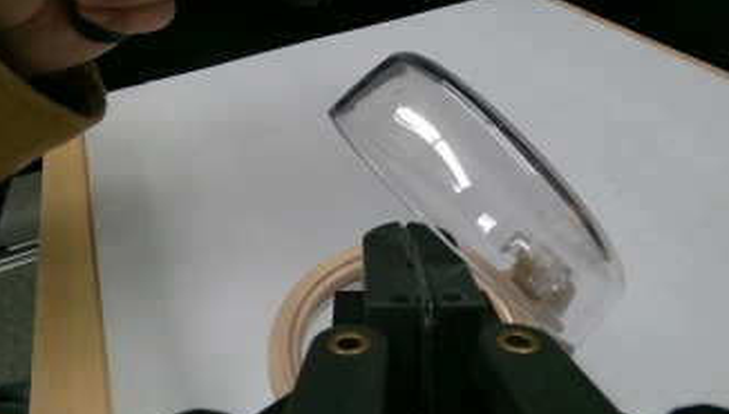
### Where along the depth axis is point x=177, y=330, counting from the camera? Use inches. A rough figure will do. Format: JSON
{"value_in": 10}

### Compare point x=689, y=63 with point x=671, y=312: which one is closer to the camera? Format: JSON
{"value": "point x=671, y=312"}

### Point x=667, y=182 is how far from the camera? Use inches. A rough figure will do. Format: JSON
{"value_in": 13}

